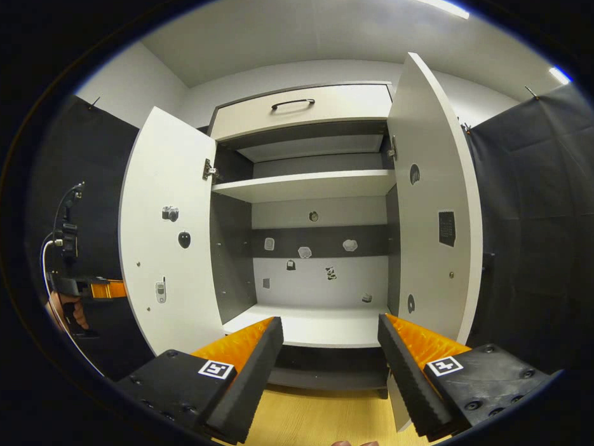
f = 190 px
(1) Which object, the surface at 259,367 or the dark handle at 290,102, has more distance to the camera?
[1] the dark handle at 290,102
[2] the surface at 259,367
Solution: 1
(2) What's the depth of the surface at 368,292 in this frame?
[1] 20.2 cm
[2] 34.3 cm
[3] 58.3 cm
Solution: 3
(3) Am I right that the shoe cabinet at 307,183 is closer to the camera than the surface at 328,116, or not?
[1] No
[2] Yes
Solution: 1
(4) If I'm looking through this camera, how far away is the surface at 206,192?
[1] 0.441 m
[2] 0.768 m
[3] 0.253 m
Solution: 1
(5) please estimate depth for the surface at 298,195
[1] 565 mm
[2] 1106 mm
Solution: 1
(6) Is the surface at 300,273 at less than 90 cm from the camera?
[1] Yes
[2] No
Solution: 1
